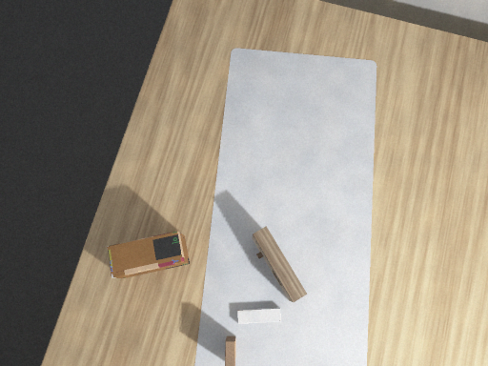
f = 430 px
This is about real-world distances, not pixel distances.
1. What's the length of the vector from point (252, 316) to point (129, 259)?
About 18 cm.
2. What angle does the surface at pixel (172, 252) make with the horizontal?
About 0°.
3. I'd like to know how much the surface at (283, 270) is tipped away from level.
About 0°.
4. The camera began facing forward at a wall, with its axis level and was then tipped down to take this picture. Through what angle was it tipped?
About 77°.
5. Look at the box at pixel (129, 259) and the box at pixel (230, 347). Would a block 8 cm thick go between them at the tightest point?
Yes.
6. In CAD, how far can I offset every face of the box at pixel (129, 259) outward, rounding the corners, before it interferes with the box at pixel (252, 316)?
About 9 cm.
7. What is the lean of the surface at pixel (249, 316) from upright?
About 90°.
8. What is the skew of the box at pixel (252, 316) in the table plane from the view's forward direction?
About 86°.
